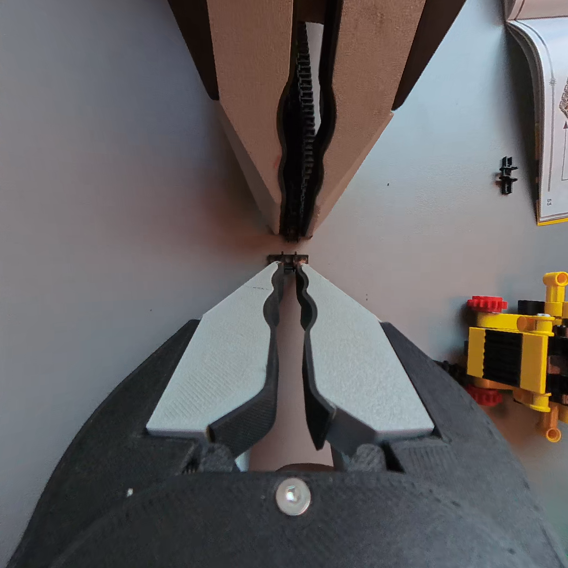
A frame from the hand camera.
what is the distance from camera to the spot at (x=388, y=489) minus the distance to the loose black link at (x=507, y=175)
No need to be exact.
-119 mm.

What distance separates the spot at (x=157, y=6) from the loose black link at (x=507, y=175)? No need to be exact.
208 mm.

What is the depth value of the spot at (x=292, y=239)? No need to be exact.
156 mm.

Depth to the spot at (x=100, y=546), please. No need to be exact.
43 mm.

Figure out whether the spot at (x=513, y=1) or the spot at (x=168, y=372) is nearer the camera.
The spot at (x=168, y=372).

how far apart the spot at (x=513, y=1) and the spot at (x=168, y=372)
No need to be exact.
257 mm.

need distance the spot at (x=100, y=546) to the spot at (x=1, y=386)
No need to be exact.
146 mm.

